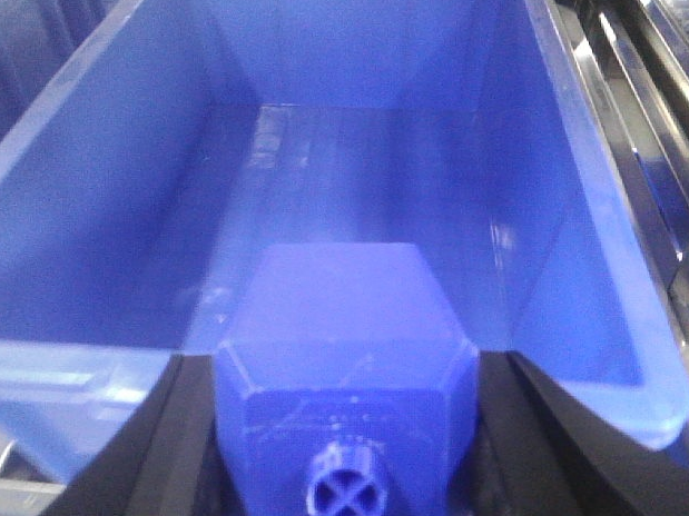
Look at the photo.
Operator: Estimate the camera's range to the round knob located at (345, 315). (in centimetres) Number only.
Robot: 9.1
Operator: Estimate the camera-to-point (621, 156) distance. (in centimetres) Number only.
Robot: 63.4
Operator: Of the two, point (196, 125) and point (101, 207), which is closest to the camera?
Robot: point (101, 207)
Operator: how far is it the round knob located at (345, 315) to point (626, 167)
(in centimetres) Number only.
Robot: 62.0
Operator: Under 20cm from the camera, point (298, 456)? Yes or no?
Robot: yes
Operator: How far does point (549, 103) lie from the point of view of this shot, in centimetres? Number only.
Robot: 36.6
